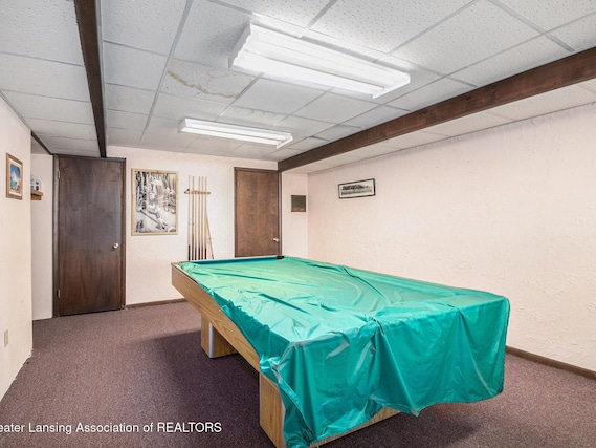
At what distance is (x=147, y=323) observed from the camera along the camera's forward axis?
3.76m

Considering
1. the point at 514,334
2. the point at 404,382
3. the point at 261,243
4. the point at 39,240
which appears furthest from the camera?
the point at 261,243

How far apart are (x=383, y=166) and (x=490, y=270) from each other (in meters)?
1.84

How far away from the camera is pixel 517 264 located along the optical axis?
2.99 meters

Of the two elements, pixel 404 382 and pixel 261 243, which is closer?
pixel 404 382

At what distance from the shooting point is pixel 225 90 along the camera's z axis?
2.49 metres

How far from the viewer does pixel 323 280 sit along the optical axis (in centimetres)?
261

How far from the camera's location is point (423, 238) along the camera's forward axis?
3821 millimetres

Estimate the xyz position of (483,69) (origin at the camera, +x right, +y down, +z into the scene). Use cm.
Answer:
(127, -106, 225)

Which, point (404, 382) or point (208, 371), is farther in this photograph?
point (208, 371)

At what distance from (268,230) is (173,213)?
161 centimetres

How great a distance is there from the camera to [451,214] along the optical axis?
3539mm

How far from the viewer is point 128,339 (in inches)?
128

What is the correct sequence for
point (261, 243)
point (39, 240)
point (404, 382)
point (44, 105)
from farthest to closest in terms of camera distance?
point (261, 243), point (39, 240), point (44, 105), point (404, 382)

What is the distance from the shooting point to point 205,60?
2.01m

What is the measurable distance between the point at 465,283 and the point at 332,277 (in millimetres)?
1601

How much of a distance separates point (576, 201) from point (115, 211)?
5054 millimetres

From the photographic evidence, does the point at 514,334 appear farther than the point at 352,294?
Yes

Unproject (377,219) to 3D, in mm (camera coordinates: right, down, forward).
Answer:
(1093, -57, 4450)

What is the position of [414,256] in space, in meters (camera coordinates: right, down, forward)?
(1.40, 0.40, 3.93)

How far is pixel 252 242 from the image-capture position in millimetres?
5358

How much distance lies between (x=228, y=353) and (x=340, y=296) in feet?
4.71

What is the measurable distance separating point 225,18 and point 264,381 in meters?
1.90
